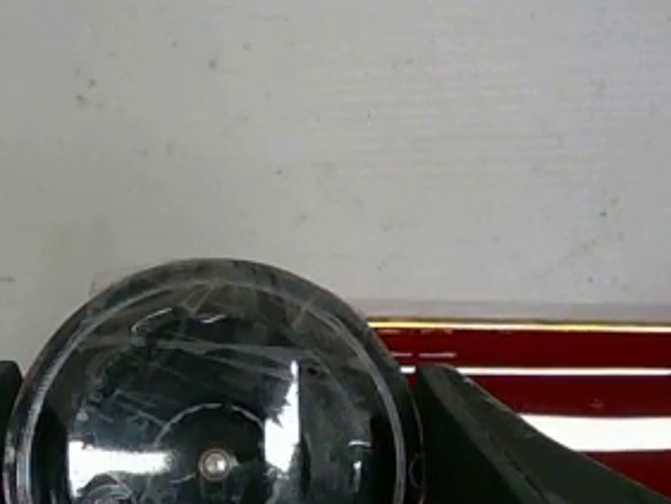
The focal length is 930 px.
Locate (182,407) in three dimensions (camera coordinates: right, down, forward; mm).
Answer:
(-22, 22, 131)

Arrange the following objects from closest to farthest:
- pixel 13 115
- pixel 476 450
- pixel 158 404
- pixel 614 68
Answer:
pixel 476 450 < pixel 158 404 < pixel 13 115 < pixel 614 68

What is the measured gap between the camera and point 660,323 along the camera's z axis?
0.274 metres

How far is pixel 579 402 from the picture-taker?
0.283m

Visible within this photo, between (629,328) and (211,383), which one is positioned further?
(629,328)

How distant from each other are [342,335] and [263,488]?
25 millimetres

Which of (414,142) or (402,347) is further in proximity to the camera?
(414,142)

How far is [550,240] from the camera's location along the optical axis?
11.86 inches

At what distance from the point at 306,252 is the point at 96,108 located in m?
0.082

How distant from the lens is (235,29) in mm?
311

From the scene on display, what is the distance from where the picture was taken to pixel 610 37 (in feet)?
1.077

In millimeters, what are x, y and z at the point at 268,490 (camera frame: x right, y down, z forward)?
(-9, 33, 129)

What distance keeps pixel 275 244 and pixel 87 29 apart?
3.81 inches

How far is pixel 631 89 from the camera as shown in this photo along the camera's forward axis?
1.059ft

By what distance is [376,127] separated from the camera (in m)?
0.306

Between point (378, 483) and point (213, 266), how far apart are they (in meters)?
0.040

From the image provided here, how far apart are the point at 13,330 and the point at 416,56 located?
0.519ft

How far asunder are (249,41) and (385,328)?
4.36 inches

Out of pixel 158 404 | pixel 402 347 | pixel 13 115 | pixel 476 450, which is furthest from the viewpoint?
pixel 13 115

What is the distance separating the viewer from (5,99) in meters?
0.293

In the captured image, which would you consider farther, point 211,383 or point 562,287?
point 562,287

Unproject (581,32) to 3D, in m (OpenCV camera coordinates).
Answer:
(0.083, -0.074, 0.327)

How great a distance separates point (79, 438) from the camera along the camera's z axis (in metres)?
0.129
